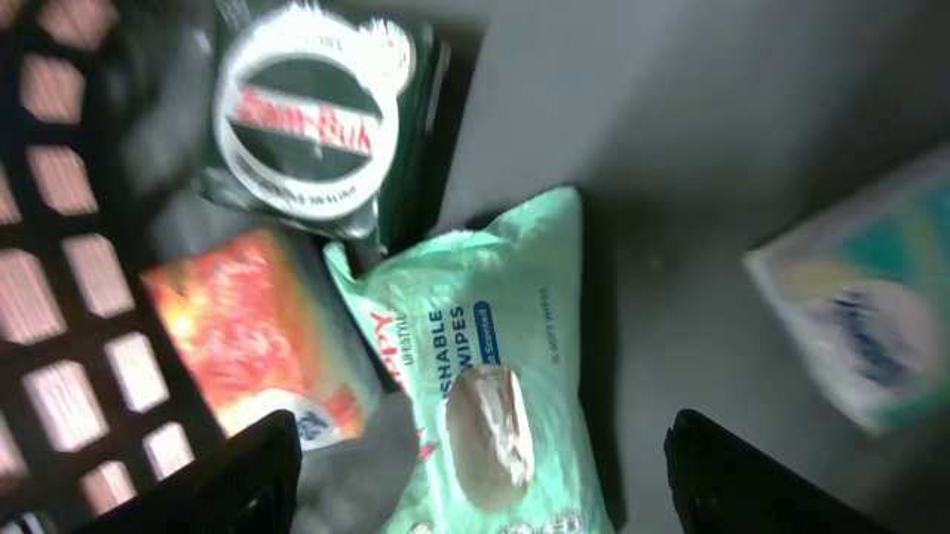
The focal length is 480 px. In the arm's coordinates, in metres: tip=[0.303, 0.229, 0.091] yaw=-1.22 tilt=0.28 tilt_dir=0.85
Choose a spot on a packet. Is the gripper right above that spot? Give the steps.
Packet: pixel (463, 309)
Going straight down, the gripper lands at: (494, 359)
Offset right in the image ≈ -0.009 m
Offset up in the image ≈ 0.014 m
Image right, in the arm's axes = (cos(yaw), sin(yaw)) = (cos(-1.22), sin(-1.22)) = (0.344, -0.939)
Image up, in the arm's axes = (-sin(yaw), cos(yaw)) = (0.939, 0.344)
Move = offset right * image right + offset up * image up = -0.009 * (0.344, -0.939) + 0.014 * (0.939, 0.344) = (0.010, 0.013) m
Target = tip + move = (0.303, 0.229) + (0.010, 0.013) = (0.313, 0.242) m
Distance to move = sqrt(0.010^2 + 0.013^2) = 0.016 m
Lined up (within 0.02 m)? 0.016 < 0.02, so yes
